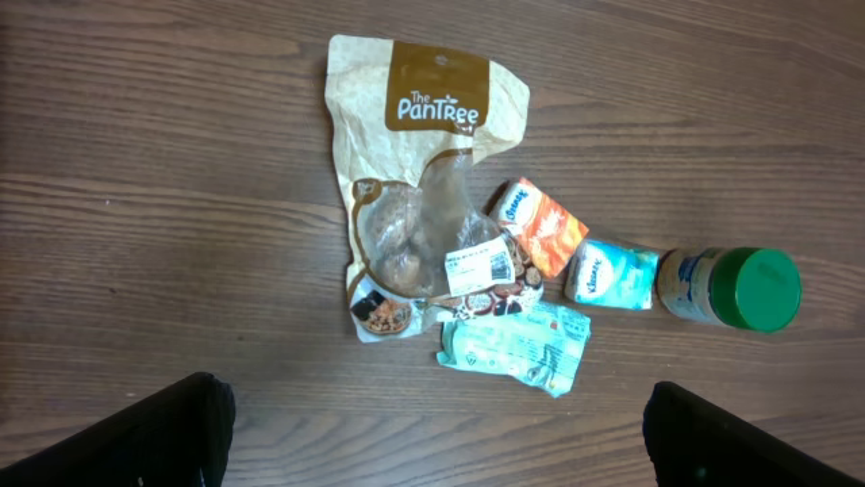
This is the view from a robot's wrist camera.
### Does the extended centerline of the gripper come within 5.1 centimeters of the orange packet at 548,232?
no

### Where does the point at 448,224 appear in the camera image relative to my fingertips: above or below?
above

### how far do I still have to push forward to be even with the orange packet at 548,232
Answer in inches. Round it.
approximately 10 inches

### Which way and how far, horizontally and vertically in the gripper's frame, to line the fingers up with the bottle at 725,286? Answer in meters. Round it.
0.22 meters to the right, then 0.10 meters down

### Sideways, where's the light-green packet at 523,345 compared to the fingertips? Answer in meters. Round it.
0.07 meters to the right

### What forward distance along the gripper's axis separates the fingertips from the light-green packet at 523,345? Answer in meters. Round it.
approximately 0.21 meters

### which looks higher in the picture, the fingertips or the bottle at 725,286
the bottle at 725,286

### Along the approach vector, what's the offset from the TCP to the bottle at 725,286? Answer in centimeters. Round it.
approximately 22 centimeters

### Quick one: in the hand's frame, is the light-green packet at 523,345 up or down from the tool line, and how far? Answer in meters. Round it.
0.15 meters down

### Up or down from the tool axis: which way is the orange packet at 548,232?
down

